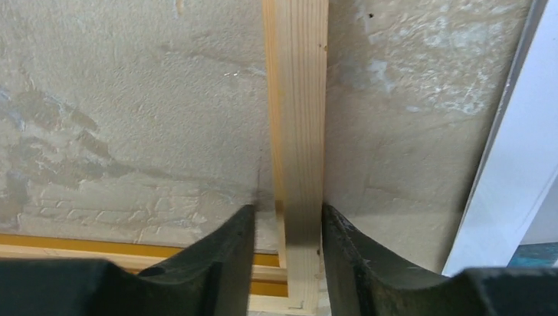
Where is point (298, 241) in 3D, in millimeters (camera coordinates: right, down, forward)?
(8, 35, 142)

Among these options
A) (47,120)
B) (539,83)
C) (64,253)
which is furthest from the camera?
(64,253)

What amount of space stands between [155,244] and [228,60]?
4.46 inches

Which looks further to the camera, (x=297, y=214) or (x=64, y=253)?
(x=64, y=253)

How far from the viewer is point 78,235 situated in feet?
0.61

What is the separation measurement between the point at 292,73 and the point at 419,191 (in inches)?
2.95

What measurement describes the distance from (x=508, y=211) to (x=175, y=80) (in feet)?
0.47

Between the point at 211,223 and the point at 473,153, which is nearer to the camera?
the point at 473,153

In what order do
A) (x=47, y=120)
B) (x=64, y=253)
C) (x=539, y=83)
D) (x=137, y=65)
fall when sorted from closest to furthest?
(x=539, y=83), (x=137, y=65), (x=47, y=120), (x=64, y=253)

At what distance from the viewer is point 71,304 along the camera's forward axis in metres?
0.03

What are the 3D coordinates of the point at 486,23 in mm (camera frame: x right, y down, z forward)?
(63, -41, 97)

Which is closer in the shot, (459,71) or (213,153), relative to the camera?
(459,71)

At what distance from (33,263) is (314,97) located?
0.09m

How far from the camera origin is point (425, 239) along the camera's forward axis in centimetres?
15.1

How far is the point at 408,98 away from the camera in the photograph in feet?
0.38

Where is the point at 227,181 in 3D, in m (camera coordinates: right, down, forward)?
(-0.023, 0.010, 0.149)

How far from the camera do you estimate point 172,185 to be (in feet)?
0.51

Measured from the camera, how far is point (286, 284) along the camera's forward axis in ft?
0.55

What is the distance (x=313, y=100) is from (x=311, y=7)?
0.03 meters

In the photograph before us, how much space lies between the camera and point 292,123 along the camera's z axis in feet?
0.37

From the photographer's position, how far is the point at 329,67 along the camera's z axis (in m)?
0.11

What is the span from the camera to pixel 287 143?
0.385ft
